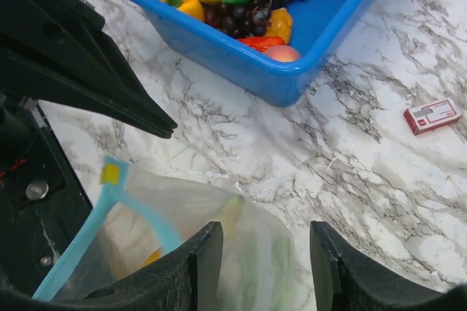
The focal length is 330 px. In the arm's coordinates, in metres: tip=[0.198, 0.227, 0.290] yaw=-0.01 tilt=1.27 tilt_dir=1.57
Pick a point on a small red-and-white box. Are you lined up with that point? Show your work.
Small red-and-white box: pixel (427, 116)
Spot straight below the gripper: (279, 287)
Error right in the picture ≈ 0.212 m
Error up in the picture ≈ 0.228 m
Picture right, in the arm's axes = (cos(yaw), sin(yaw)) = (cos(-0.01), sin(-0.01)) = (1.000, -0.010)
Picture up, in the arm's axes = (-sin(yaw), cos(yaw)) = (0.010, 1.000)
Move = error right × picture right + error up × picture up = 0.212 × (1.000, -0.010) + 0.228 × (0.010, 1.000) = (0.214, 0.226) m
Goal = tip + move = (0.198, 0.227) + (0.214, 0.226) = (0.412, 0.453) m
Distance to move = √(0.214² + 0.226²) = 0.311 m
Lined up (within 0.02 m)? 0.311 ≥ 0.02, so no
